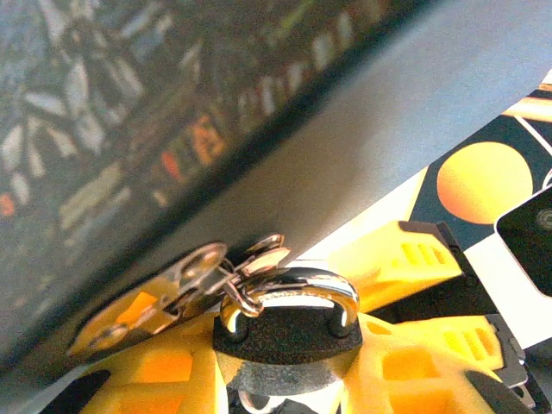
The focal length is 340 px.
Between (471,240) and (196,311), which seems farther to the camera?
(471,240)

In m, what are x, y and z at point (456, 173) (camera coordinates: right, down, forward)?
(0.405, -0.078, 0.752)

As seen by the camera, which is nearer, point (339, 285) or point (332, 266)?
point (339, 285)

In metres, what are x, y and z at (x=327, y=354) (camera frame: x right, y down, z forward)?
(0.011, 0.030, 0.071)

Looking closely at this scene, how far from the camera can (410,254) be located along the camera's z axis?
137 millimetres

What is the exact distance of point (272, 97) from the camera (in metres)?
0.043

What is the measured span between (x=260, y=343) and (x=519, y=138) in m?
0.838

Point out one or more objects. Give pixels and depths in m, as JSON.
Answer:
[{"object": "padlock", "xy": [289, 331], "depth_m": 0.072}, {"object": "hasp", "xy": [168, 297], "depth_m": 0.060}]

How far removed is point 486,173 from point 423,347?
2.589ft

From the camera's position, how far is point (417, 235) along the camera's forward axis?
0.148m

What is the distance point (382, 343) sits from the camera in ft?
0.240

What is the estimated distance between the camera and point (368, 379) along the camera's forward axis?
0.204 ft

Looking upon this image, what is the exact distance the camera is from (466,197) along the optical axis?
2.418 ft

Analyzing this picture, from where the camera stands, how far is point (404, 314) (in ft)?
0.582

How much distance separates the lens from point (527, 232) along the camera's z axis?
0.517 feet

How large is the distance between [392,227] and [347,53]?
0.363 feet

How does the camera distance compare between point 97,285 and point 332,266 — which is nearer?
point 97,285

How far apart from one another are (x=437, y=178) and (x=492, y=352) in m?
0.710
